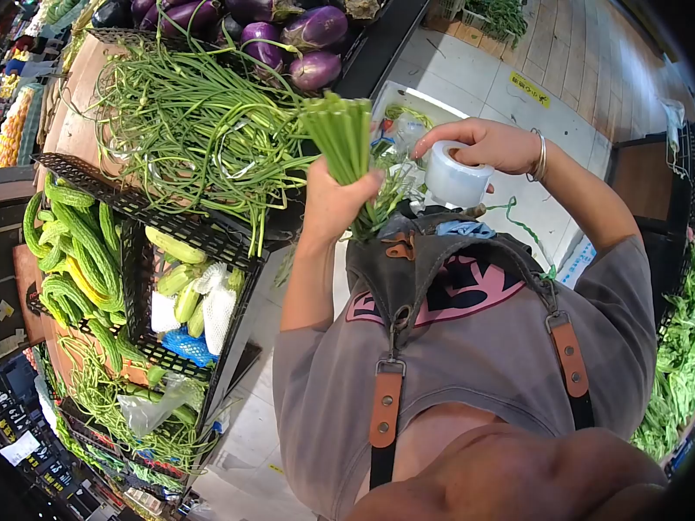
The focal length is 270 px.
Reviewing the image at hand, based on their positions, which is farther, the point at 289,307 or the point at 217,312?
the point at 217,312

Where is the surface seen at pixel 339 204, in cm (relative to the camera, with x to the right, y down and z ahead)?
(-0.7, -5.4, 25.7)

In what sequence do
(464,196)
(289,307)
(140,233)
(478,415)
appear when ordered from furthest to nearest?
(140,233) > (289,307) > (464,196) > (478,415)

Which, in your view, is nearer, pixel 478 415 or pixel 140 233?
pixel 478 415

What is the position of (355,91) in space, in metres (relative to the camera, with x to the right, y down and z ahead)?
(0.047, -0.704, 0.958)

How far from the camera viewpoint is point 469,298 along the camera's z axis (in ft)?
0.76

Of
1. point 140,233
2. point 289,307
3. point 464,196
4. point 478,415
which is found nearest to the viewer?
point 478,415

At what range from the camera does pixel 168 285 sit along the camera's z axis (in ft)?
1.73

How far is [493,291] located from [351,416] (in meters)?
0.17

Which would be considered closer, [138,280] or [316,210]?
[316,210]

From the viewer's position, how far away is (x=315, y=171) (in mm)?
260

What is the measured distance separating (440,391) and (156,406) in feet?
2.73

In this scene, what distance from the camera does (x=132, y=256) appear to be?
0.50 metres

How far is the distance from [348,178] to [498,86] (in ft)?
5.32

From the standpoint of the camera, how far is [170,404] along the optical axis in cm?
61.7

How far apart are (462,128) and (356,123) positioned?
0.413ft

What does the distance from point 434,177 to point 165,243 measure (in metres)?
0.54

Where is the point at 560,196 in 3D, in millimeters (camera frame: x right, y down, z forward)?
(253, -75, 234)

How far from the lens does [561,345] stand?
16.0 centimetres

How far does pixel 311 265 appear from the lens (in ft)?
1.00

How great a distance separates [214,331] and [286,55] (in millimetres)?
629

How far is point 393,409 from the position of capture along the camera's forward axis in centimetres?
18.8

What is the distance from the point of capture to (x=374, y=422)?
185mm
